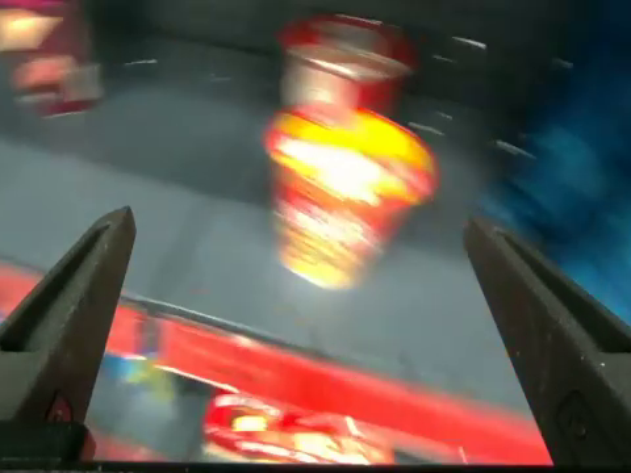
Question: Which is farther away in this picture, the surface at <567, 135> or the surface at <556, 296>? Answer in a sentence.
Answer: Between the surface at <567, 135> and the surface at <556, 296>, the one lying at greater depth is the surface at <567, 135>.

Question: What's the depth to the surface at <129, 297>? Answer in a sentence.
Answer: Along the camera's viewing axis, the surface at <129, 297> is 292 millimeters out.

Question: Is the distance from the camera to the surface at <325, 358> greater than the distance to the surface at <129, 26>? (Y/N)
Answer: N

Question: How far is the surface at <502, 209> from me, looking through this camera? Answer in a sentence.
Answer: The surface at <502, 209> appears at a camera distance of 419 millimeters.

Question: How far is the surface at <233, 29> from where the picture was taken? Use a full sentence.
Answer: The camera's distance to the surface at <233, 29> comes out to 508 millimeters.

